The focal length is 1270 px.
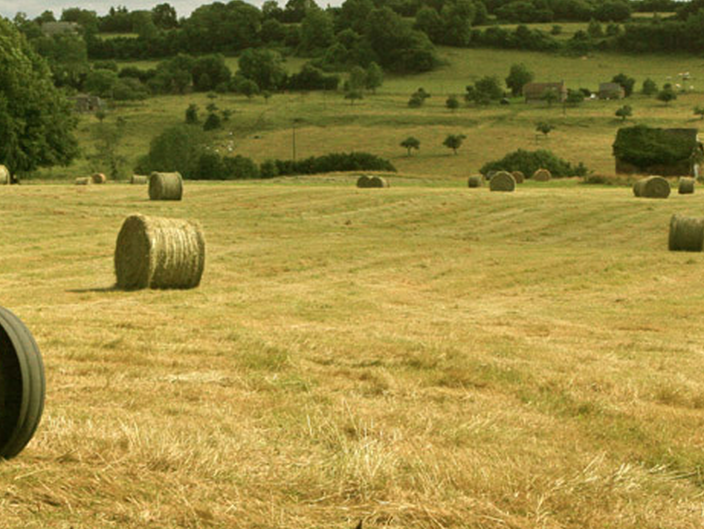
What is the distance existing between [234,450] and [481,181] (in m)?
45.7

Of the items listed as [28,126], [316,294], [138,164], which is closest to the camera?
[316,294]

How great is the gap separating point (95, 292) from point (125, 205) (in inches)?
681

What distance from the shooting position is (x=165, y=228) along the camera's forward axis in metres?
18.3

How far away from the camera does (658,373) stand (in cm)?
1022

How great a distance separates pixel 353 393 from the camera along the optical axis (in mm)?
8901

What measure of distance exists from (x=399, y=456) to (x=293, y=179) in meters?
49.3

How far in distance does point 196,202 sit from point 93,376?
27573 mm

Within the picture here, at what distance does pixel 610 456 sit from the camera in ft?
23.6

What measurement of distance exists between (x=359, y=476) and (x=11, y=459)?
5.91 ft

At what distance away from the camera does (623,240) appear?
30159 millimetres

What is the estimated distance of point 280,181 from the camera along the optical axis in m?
54.1

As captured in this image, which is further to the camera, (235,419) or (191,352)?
(191,352)

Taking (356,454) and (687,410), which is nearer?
(356,454)

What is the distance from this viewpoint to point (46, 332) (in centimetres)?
1146

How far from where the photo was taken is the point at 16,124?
53.8m

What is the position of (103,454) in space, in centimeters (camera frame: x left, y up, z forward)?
(129, -99, 659)

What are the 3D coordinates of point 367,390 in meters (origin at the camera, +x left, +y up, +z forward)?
(-0.11, -0.89, 9.07)

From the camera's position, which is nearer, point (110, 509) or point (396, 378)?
point (110, 509)

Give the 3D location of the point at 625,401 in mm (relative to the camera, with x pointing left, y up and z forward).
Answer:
(-1869, -933, 8852)

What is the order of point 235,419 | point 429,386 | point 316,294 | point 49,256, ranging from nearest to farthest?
point 235,419 → point 429,386 → point 316,294 → point 49,256

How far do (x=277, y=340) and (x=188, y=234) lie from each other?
7.47m

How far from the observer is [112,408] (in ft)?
26.3
